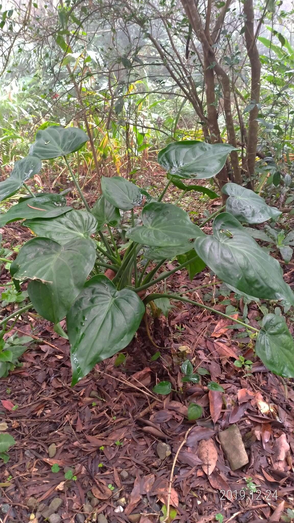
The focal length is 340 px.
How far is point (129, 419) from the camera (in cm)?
106.0
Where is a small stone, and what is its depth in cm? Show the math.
Position in the image: (233, 447)
Opposite edges: (227, 428), (240, 468)
Apparent span = √((240 - 227)² + (468 - 428)²) = 42 px
True span ≈ 12.0 cm
Depth = focal length × true span / apparent span = 340 × 12.0 / 42 = 97.1 cm
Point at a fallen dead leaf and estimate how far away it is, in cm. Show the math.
Position in the image: (207, 455)
Opposite edges: (206, 440), (210, 474)
Apparent span = √((210 - 206)² + (474 - 440)²) = 34 px
True span ≈ 9.7 cm
Depth = focal length × true span / apparent span = 340 × 9.7 / 34 = 97.0 cm
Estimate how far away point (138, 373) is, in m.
1.171
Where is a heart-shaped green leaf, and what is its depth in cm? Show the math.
Position in the image: (101, 323)
Opposite edges: (72, 384), (123, 289)
Apparent span = √((123 - 72)² + (384 - 289)²) = 108 px
True span ≈ 25.3 cm
Depth = focal length × true span / apparent span = 340 × 25.3 / 108 = 79.6 cm
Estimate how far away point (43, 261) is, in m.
0.778
